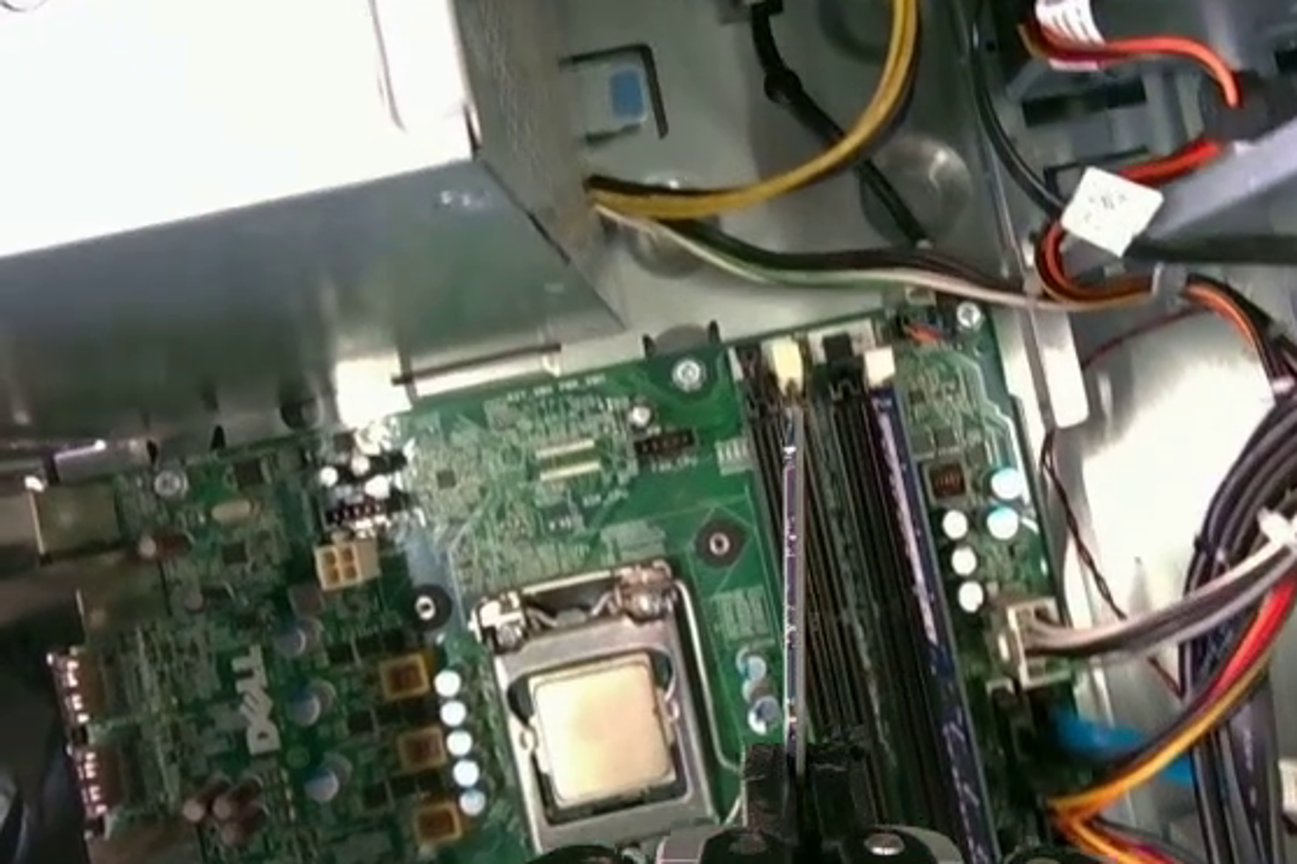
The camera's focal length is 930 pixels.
Query: Is the motherboard at column 431, row 646 more or less of a hazard to an arm working on the left side of the view than to one on the right?
Result: more
Query: With pixel columns counted from the left edge, is the motherboard at column 431, row 646's column minus the centre column positive or negative?
Result: negative
